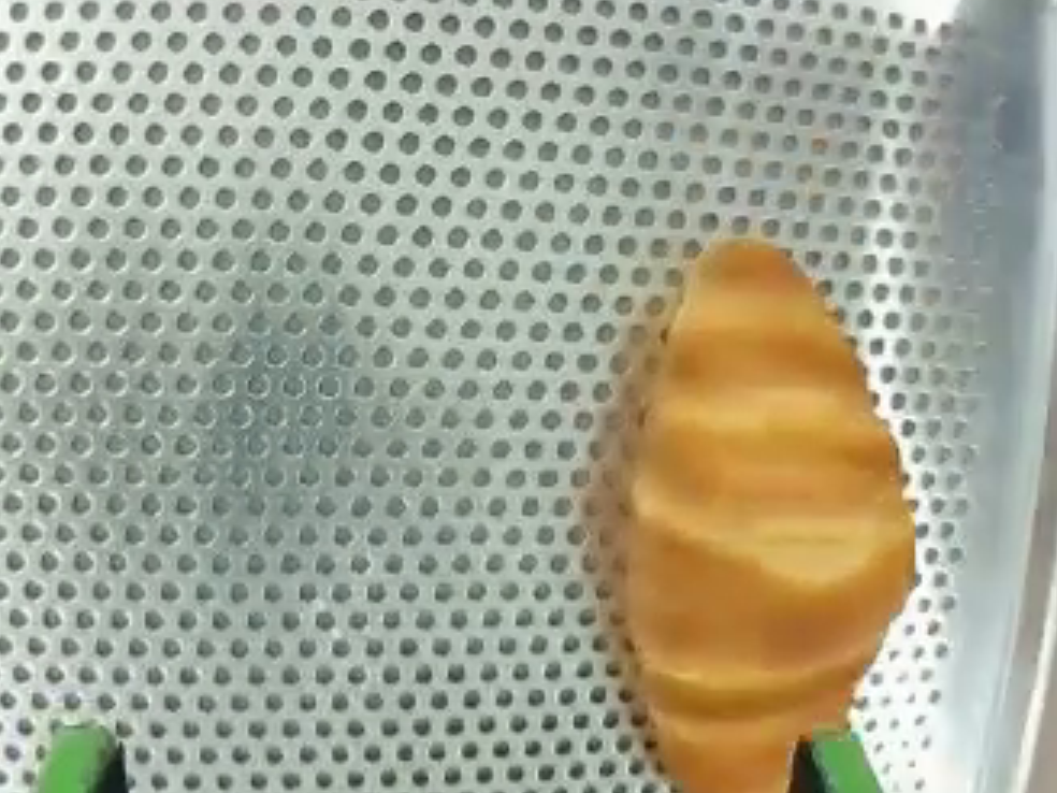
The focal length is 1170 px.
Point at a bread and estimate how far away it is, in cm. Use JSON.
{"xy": [768, 559], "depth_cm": 23.6}
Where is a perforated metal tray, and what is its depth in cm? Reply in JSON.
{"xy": [104, 262], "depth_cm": 25.1}
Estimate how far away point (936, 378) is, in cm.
29.2
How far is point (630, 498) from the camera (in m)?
0.279
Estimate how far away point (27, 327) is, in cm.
25.1
